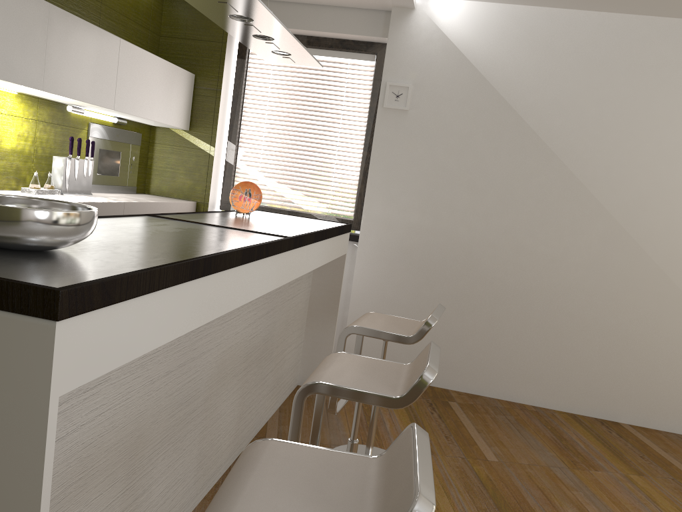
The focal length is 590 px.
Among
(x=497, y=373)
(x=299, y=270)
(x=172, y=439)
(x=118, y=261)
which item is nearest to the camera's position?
(x=118, y=261)

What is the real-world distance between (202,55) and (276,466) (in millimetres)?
3969

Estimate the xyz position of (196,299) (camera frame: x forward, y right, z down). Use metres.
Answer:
(1.56, -0.38, 0.12)

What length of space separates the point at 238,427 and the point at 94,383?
4.57ft

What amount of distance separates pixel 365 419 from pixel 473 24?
2.76 meters

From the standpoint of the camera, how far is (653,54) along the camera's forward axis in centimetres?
391

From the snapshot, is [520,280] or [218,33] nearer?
[520,280]

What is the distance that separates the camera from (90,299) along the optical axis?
42.1 inches

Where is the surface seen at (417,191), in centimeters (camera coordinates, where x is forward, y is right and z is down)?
(427, 56, -47)

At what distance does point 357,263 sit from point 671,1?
261 cm

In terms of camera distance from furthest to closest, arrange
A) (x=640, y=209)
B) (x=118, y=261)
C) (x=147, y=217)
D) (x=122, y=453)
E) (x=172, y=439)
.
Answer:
(x=640, y=209), (x=147, y=217), (x=172, y=439), (x=122, y=453), (x=118, y=261)

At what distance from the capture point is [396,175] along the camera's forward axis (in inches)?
169

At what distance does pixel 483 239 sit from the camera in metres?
4.22

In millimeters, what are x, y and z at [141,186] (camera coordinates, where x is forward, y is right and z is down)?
(4727, -1596, -557)

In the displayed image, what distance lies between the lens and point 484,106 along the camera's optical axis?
13.6 feet

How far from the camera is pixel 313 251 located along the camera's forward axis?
9.42 ft

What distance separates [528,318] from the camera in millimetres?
4215

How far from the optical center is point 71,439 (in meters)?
1.46

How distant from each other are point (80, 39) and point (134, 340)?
2556 mm

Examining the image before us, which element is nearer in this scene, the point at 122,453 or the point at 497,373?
the point at 122,453

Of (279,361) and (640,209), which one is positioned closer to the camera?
(279,361)

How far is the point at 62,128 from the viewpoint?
145 inches

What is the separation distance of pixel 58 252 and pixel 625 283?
12.4 feet
